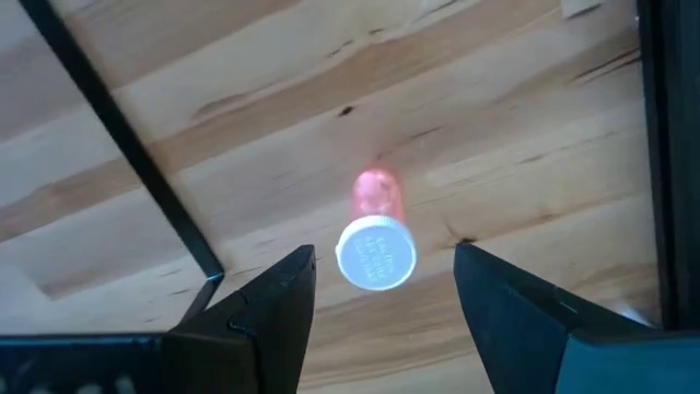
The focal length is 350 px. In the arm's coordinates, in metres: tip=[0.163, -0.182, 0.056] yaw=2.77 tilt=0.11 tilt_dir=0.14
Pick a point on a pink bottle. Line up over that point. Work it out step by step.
Pink bottle: at (374, 241)
Going straight down, the gripper lands at: (391, 245)
Offset right in the picture: about -0.005 m
Offset up in the picture: about 0.001 m
Picture right, in the arm's axes = (cos(yaw), sin(yaw)) = (cos(2.77), sin(2.77)) = (-0.932, 0.363)
Picture up, in the arm's axes = (-sin(yaw), cos(yaw)) = (-0.363, -0.932)
Move = offset right * picture right + offset up * picture up = -0.005 * (-0.932, 0.363) + 0.001 * (-0.363, -0.932) = (0.004, -0.003) m
New position = tip + move = (0.163, -0.182) + (0.004, -0.003) = (0.167, -0.185) m
Length of the move = sqrt(0.004^2 + (-0.003)^2) = 0.005 m
Lined up before the move (within 0.02 m)? 0.005 < 0.02, so yes
